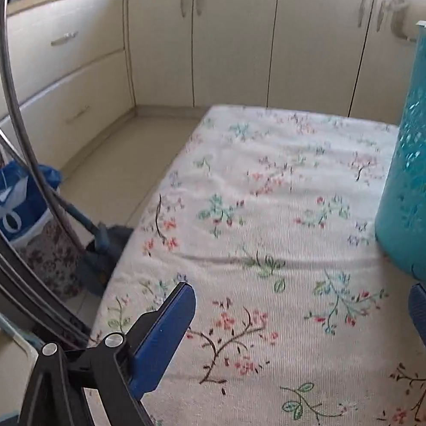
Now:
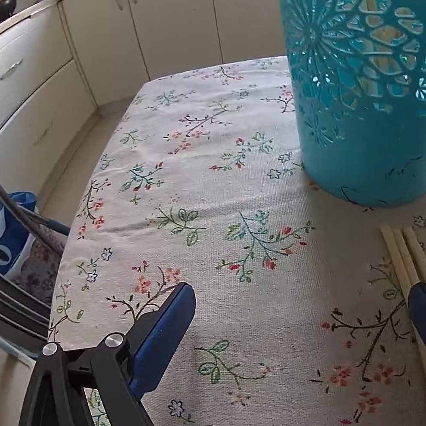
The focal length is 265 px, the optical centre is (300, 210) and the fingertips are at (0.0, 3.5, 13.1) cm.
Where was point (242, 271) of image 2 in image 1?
[328, 324]
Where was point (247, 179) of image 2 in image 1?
[329, 240]
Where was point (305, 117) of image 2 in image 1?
[403, 203]
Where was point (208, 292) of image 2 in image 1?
[296, 339]
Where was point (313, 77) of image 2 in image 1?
out of view
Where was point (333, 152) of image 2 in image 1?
[417, 237]
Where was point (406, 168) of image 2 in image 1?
out of view
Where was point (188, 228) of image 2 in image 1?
[275, 275]
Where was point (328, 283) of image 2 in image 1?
[396, 343]
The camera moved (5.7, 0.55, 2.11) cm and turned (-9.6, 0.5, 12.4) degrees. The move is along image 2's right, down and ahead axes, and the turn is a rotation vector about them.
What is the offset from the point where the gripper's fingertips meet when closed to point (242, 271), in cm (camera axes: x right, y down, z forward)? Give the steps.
Match in image 1: (328, 324)
Lens distortion: small
Without the rotation = (328, 324) rotated by (9.6, -0.5, -12.4) degrees = (342, 267)
Shift in x = 342 − 242 = 100 px
Pixels from centre = 342 − 300 = 42 px
Depth = (focal length × move right − pixels from centre × move ahead) ÷ shift = (265 × 5.7 − 42 × 2.11) ÷ 100 = (1510.5 − 88.62) ÷ 100 = 1421.88 ÷ 100 = 14.2 cm
Right of the camera ≈ -3.2 cm
Down from the camera ≈ 3.4 cm
From the fingertips = (right, down, depth) − fingertips = (-3.2, 3.4, 14.2) − (0.0, 3.5, 13.1) = (-3.2, -0.1, 1.1) cm
Between the fingers? maybe
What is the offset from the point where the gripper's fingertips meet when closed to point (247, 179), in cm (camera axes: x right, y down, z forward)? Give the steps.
Match in image 1: (329, 240)
Lens distortion: small
Without the rotation = (329, 240) rotated by (9.6, -0.5, -12.4) degrees = (328, 189)
Shift in x = 328 − 247 = 81 px
Pixels from centre = 328 − 300 = 28 px
Depth = (focal length × move right − pixels from centre × move ahead) ÷ shift = (265 × 5.7 − 28 × 2.11) ÷ 81 = (1510.5 − 59.08) ÷ 81 = 1451.42 ÷ 81 = 17.9 cm
Right of the camera = (x − centre x) × depth ÷ focal length = (247 − 300) × 17.9 ÷ 265 = -3.6 cm
Down from the camera = (y − centre y) × depth ÷ focal length = (179 − 210) × 17.9 ÷ 265 = -2.1 cm
From the fingertips = (right, down, depth) − fingertips = (-3.6, -2.1, 17.9) − (0.0, 3.5, 13.1) = (-3.6, -5.6, 4.8) cm
Between the fingers? no
